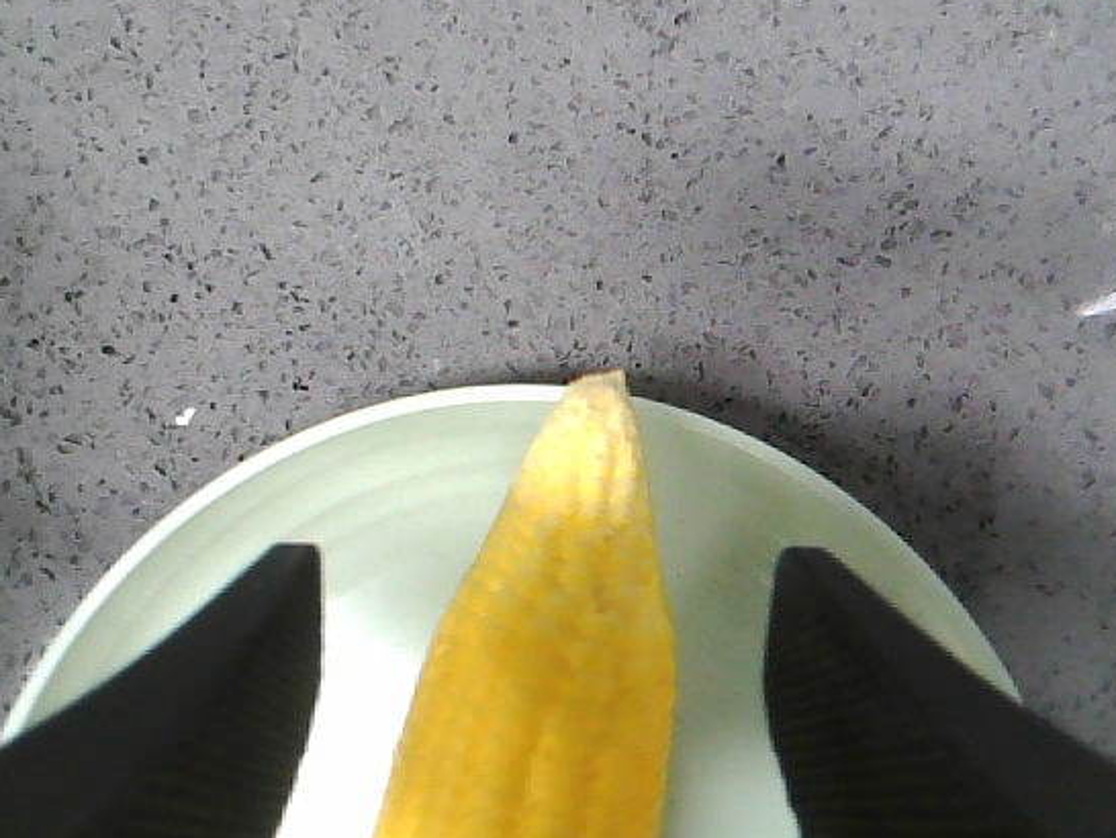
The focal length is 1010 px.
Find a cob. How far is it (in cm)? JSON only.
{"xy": [556, 687], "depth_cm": 14.3}
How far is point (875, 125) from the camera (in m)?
0.229
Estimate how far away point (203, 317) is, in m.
0.217
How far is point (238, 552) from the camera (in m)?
0.194
